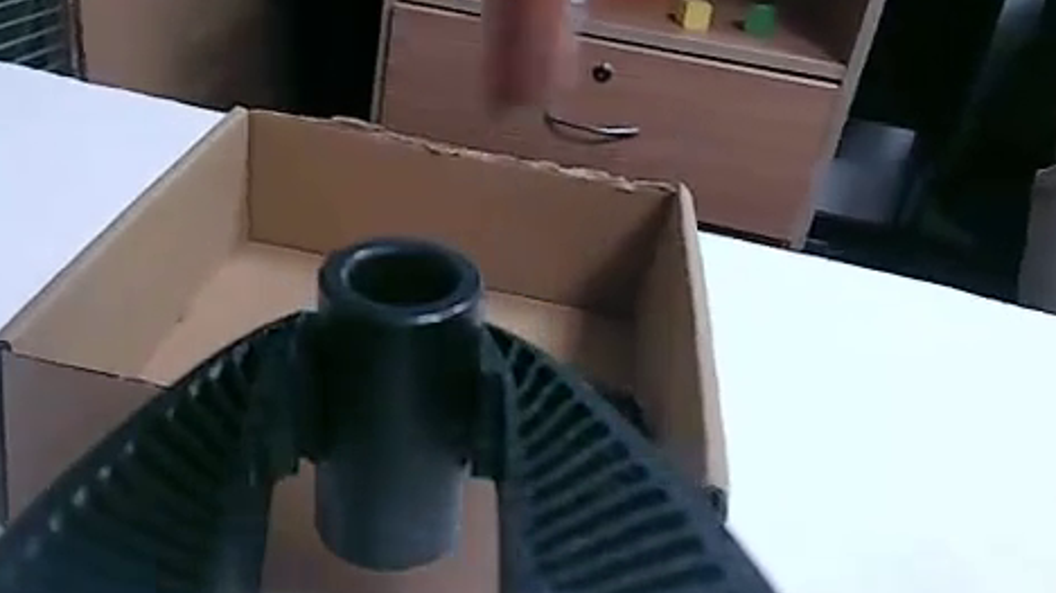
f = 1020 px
Determine the physical width of the black sleeve. Give it in centimetres. Round it. Tell me briefly.
Answer:
A grasp on the black sleeve requires a jaw opening of about 2 cm.
The black sleeve — how long is it in centimetres? Round it. Tell me briefly.
Answer:
A ruler laid along the black sleeve would read about 4 cm.
Please tell me the depth of the black sleeve as seen from the camera. Give it in centimetres. Round it. Tell me briefly.
Answer:
The black sleeve lies at roughly 12 cm from the camera.
What's the depth to the cardboard box in centimetres? Round it. Tell me briefly.
Answer:
Seen from the camera, the cardboard box lies at a depth of 26 cm.
